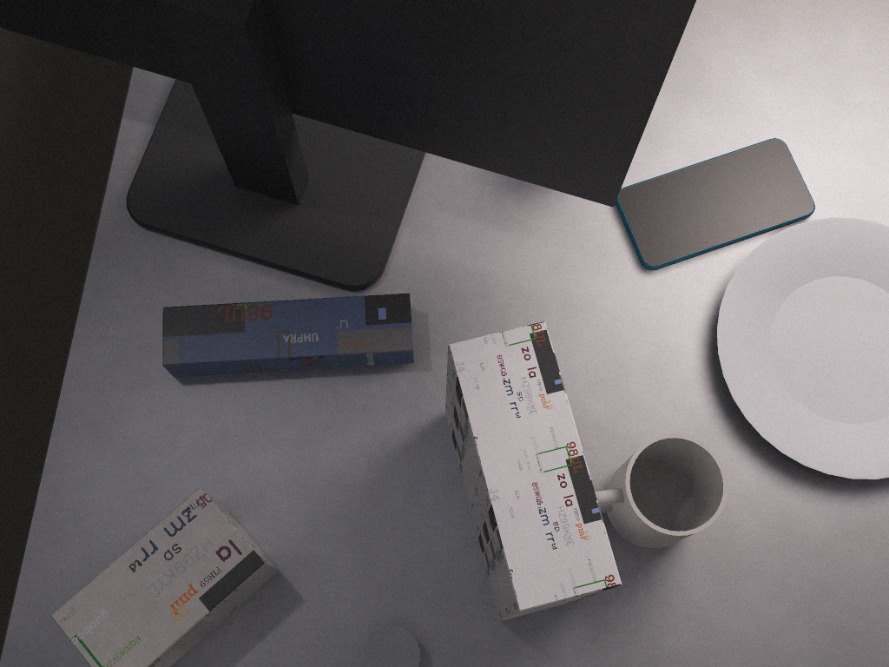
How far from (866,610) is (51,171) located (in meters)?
1.05

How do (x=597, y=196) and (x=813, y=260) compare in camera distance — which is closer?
(x=597, y=196)

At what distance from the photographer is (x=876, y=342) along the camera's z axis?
2.891 feet

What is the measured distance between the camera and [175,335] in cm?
84.2

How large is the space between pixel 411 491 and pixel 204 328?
0.20 metres

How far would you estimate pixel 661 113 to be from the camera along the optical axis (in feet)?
3.08

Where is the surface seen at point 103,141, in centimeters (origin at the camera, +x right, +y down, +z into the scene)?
(-47.4, -26.8, 154.8)

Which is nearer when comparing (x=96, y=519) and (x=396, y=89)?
(x=396, y=89)

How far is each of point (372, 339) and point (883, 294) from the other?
1.347ft

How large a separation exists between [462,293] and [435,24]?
0.988 feet

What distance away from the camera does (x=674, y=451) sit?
81.0 cm

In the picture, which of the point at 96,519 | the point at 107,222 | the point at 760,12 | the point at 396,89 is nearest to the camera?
the point at 396,89

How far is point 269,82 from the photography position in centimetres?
72.4

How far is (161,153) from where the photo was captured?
3.000ft

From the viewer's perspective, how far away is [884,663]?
2.683 feet

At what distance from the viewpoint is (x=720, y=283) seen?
89.8cm

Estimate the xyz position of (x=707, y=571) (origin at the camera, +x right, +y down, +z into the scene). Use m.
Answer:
(0.197, 0.178, 0.835)

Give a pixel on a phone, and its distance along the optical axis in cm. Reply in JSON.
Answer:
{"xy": [714, 203], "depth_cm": 90.8}
